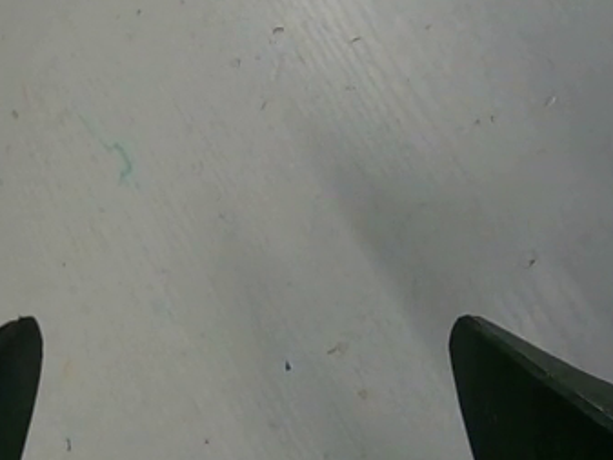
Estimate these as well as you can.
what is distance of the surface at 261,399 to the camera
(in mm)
The surface at 261,399 sits about 241 mm away.
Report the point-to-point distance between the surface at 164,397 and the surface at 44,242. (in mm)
The distance is about 83 mm.
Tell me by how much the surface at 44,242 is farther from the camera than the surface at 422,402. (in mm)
79 mm farther.
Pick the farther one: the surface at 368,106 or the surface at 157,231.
The surface at 157,231, by depth.
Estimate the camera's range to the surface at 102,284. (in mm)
The camera is 275 mm from the surface at 102,284.
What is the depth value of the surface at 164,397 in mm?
The surface at 164,397 sits about 265 mm away.
